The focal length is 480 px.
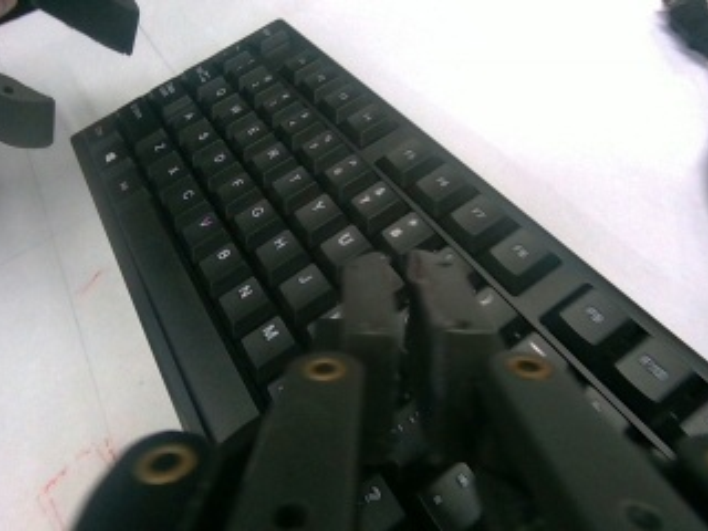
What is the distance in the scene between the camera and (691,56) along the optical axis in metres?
0.21

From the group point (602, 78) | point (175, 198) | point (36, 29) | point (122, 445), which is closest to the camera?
point (122, 445)

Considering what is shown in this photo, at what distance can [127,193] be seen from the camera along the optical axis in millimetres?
202

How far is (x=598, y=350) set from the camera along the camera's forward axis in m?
0.13

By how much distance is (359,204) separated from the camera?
0.17 metres

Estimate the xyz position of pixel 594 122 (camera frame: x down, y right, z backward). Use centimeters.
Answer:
(-6.0, 10.1, -20.1)

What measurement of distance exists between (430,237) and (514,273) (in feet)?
0.09

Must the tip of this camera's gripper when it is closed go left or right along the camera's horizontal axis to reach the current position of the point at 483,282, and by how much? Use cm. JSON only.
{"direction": "right", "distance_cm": 3.1}

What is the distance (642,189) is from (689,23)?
0.328 ft

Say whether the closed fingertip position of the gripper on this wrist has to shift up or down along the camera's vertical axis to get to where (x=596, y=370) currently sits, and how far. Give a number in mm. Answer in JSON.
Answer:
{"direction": "down", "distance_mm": 22}

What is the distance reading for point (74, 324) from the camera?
0.19 m

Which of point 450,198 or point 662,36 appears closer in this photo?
point 450,198

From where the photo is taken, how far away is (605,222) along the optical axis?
0.17 meters

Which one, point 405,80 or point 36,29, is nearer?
point 405,80

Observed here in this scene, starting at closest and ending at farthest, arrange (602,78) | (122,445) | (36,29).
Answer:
(122,445)
(602,78)
(36,29)

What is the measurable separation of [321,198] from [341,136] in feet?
0.12

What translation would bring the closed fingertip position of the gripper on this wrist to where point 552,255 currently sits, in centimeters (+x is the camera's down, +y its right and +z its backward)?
(-0.9, 5.2, -3.4)

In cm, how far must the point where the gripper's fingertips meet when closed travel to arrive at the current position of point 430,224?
5.7

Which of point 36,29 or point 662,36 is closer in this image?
point 662,36

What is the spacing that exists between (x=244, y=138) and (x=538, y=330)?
0.14 m

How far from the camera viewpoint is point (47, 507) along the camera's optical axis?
0.15 meters

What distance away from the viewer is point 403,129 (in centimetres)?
19.1

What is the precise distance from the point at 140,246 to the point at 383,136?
0.10 m

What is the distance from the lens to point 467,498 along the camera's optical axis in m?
0.11

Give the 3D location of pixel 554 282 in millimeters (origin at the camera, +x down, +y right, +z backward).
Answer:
(5, 60, -143)

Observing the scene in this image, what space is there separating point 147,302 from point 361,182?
0.09 metres

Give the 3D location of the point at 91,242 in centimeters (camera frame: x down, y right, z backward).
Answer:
(-1.1, -11.8, -21.5)
